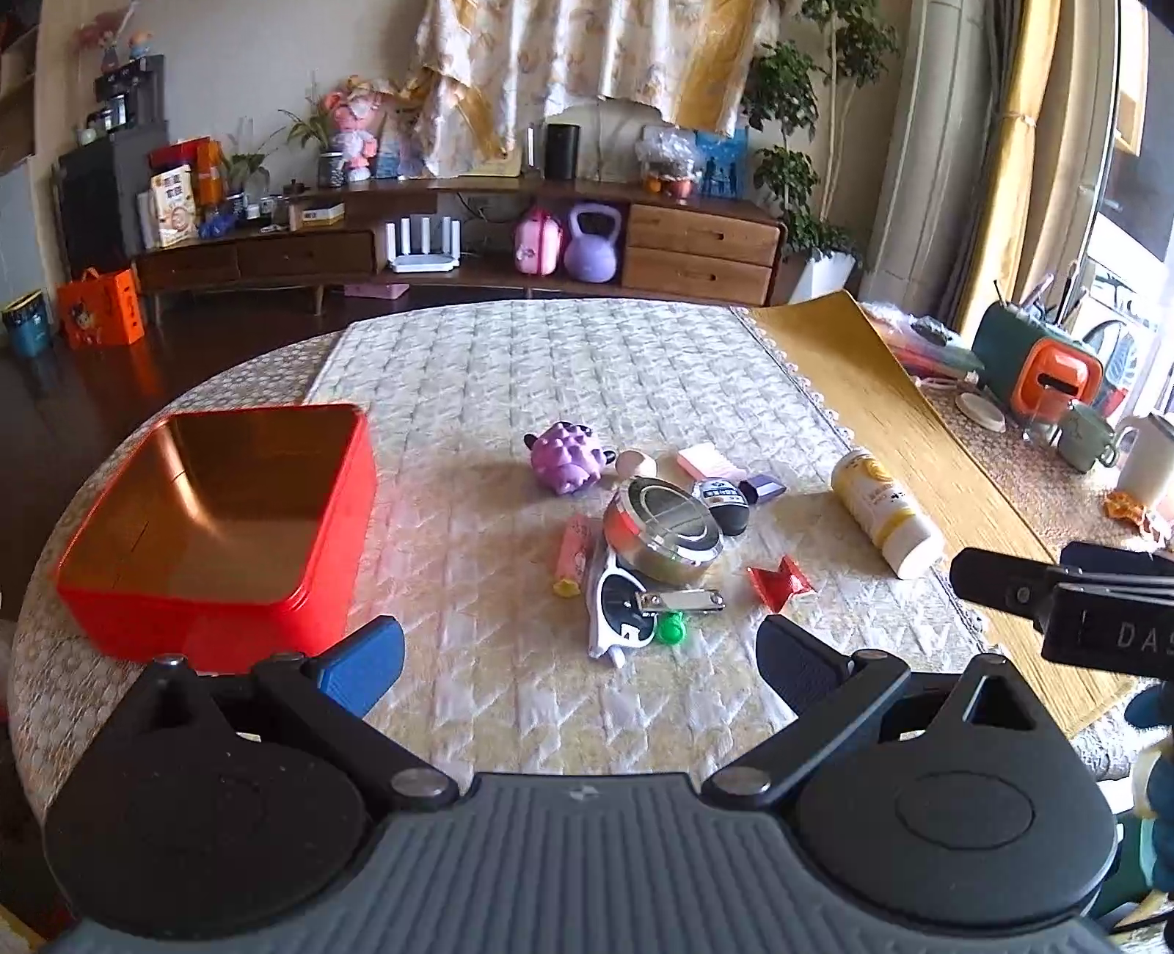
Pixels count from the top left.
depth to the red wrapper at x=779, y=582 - 31.8 centimeters
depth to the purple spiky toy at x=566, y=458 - 37.1 centimeters
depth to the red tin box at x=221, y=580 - 30.1 centimeters
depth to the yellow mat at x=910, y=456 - 49.2 centimeters
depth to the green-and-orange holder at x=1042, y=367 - 54.5 centimeters
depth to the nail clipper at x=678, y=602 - 31.2 centimeters
